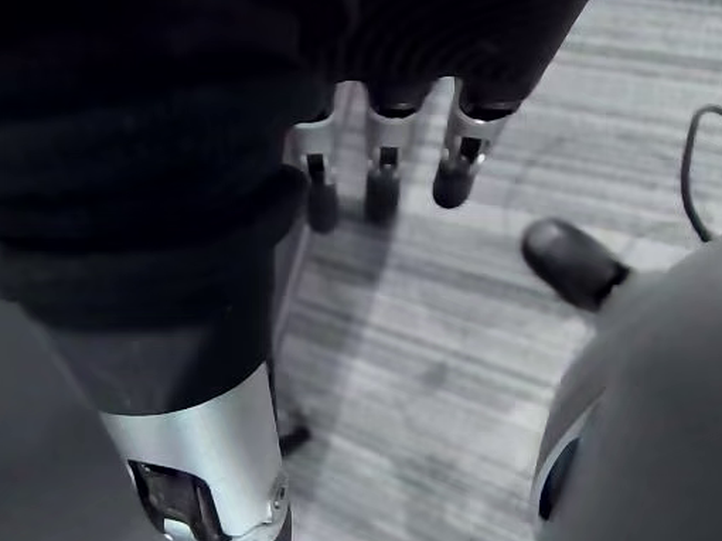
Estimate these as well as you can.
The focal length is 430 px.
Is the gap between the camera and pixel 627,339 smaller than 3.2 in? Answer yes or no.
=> no
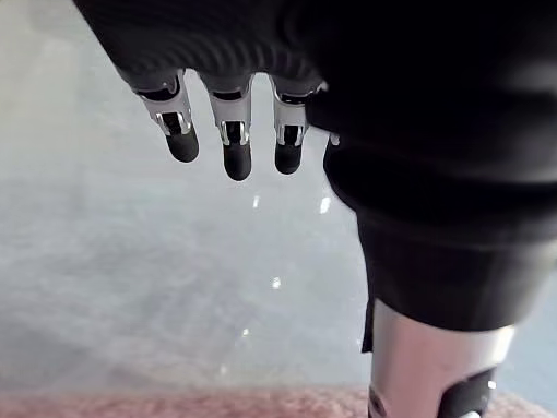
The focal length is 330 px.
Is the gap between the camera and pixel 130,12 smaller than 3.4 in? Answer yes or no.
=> yes
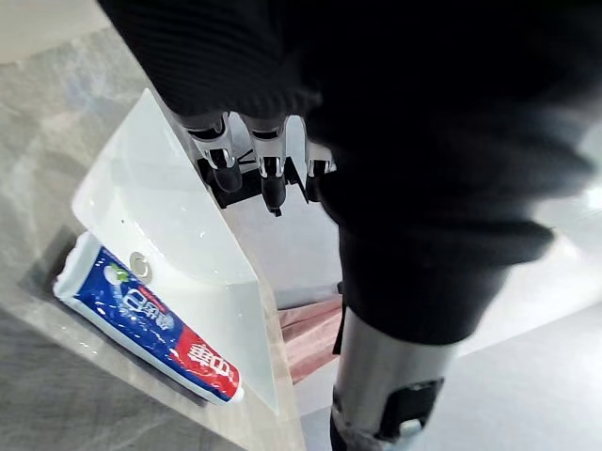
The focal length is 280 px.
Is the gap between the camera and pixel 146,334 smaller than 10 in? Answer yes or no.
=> yes
